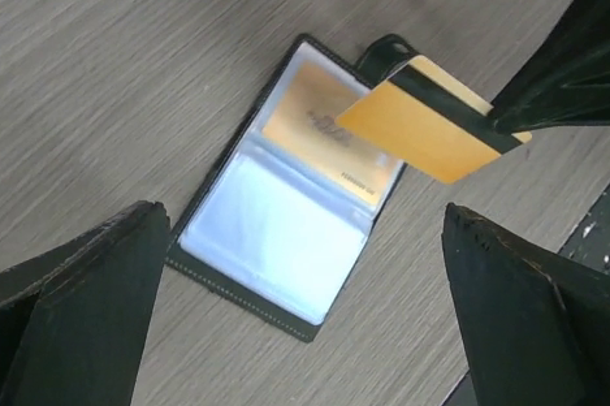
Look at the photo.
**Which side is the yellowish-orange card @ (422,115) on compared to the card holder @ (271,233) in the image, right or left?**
right

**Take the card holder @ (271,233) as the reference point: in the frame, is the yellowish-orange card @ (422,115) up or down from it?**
up

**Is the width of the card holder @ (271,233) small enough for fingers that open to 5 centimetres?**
no

